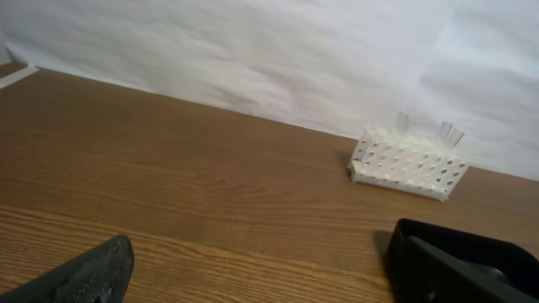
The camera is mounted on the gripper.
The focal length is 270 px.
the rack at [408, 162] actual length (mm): 184
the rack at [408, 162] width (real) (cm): 9.9
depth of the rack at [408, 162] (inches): 18.0
